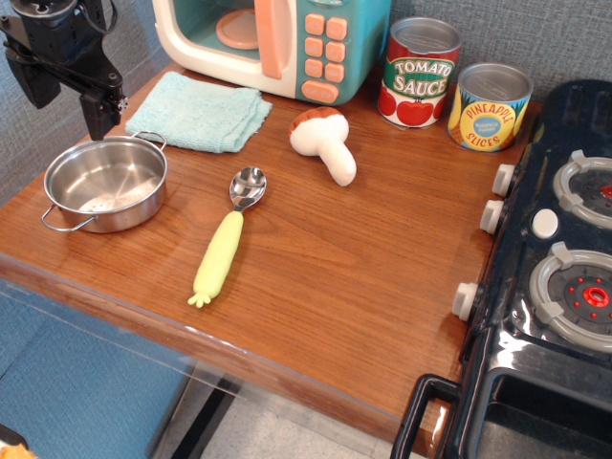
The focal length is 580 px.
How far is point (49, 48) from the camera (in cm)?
38.2
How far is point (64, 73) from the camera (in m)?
0.41
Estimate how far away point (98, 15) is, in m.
0.40
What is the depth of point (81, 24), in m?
0.39
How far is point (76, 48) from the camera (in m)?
0.39
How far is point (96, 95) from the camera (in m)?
0.40
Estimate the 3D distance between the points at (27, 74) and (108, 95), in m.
0.07
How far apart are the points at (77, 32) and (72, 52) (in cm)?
1.4
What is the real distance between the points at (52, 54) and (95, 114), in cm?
4.6
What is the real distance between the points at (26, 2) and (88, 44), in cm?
5.3
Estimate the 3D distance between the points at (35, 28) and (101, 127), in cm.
7.9
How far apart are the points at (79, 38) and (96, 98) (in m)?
0.04
